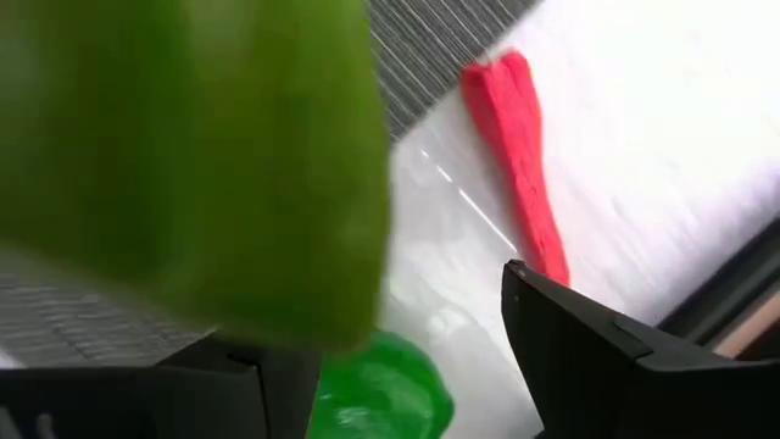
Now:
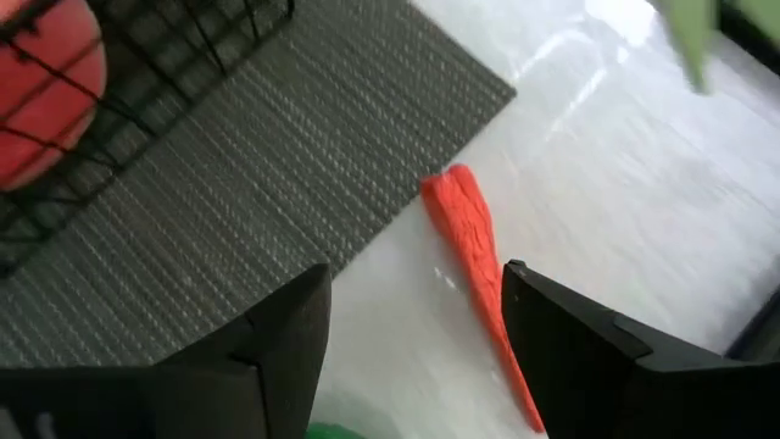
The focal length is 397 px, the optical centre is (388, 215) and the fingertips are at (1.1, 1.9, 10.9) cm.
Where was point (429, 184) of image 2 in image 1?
[476, 75]
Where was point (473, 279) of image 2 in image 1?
[517, 185]
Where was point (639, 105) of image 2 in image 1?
out of view
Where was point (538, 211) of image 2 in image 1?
[590, 110]
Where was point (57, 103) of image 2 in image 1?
out of view
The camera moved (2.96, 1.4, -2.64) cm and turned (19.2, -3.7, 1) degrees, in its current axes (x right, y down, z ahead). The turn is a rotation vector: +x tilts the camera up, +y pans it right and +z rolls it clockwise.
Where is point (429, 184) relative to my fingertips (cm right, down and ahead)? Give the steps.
In image 1: (476, 75)
Lens distortion: small
With the camera's turn undone = (476, 75) rotated by (-19.2, 3.7, -1) degrees = (496, 211)
Disparity in x = 496 − 429 = 67 px
Pixels from centre = 496 − 388 = 108 px
Depth = (focal length × move right − pixels from centre × move ahead) / disparity = (397 × 2.96 − 108 × (-2.64)) / 67 = (1175.12 − (-285.12)) / 67 = 1460.24 / 67 = 21.8 cm
Right of the camera = (x − centre x) × depth / focal length = (429 − 388) × 21.8 / 397 = 2.3 cm
Down from the camera = (y − centre y) × depth / focal length = (184 − 215) × 21.8 / 397 = -1.7 cm
Offset = (right, down, depth) − fingertips = (2.3, -1.7, 21.8) − (1.1, 1.9, 10.9) = (1.2, -3.6, 10.9) cm
Is that point where the fingertips would close? no
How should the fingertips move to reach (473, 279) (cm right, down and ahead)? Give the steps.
In image 1: (517, 185)
Lens distortion: small
With the camera's turn undone = (517, 185) rotated by (-19.2, 3.7, -1) degrees = (551, 319)
Disparity in x = 551 − 473 = 78 px
Pixels from centre = 551 − 388 = 163 px
Depth = (focal length × move right − pixels from centre × move ahead) / disparity = (397 × 2.96 − 163 × (-2.64)) / 78 = (1175.12 − (-430.32)) / 78 = 1605.44 / 78 = 20.6 cm
Right of the camera = (x − centre x) × depth / focal length = (473 − 388) × 20.6 / 397 = 4.4 cm
Down from the camera = (y − centre y) × depth / focal length = (279 − 215) × 20.6 / 397 = 3.3 cm
Offset = (right, down, depth) − fingertips = (4.4, 3.3, 20.6) − (1.1, 1.9, 10.9) = (3.3, 1.4, 9.7) cm
Is that point where the fingertips would close? no
